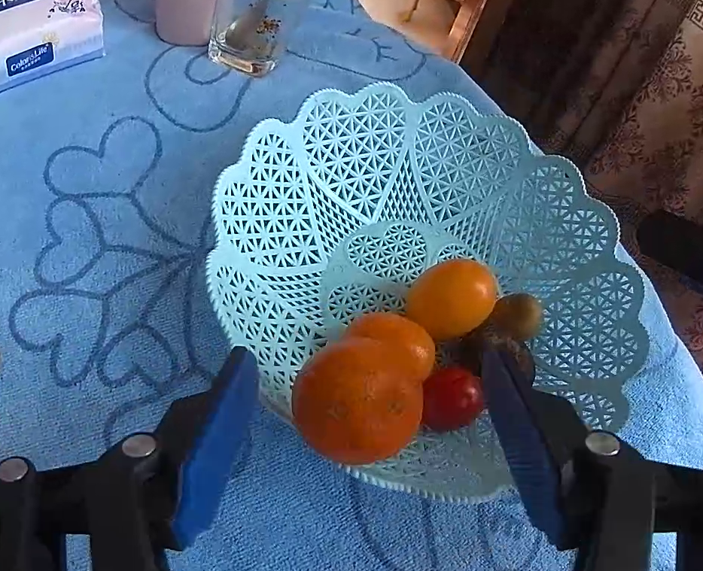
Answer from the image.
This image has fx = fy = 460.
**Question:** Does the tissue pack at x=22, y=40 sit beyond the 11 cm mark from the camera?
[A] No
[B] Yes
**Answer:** [B] Yes

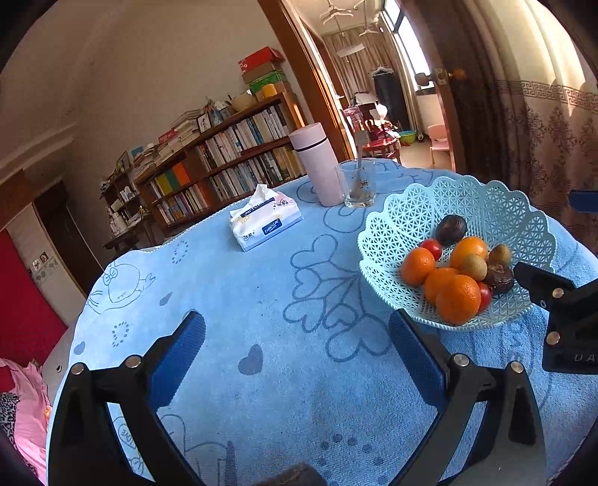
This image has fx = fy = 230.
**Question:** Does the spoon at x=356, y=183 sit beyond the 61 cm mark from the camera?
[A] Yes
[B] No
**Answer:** [B] No

